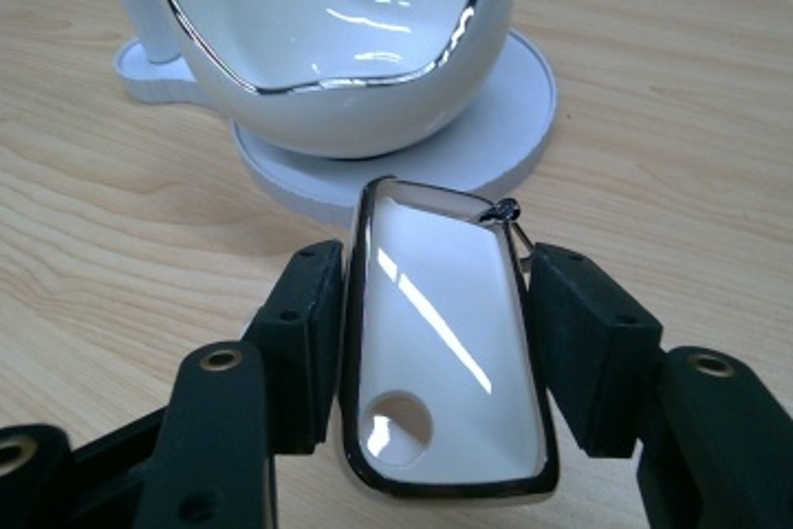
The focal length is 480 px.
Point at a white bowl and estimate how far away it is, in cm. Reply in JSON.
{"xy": [393, 84], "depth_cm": 16.1}
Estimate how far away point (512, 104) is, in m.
0.237
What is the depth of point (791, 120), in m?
0.237
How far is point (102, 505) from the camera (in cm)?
6.0
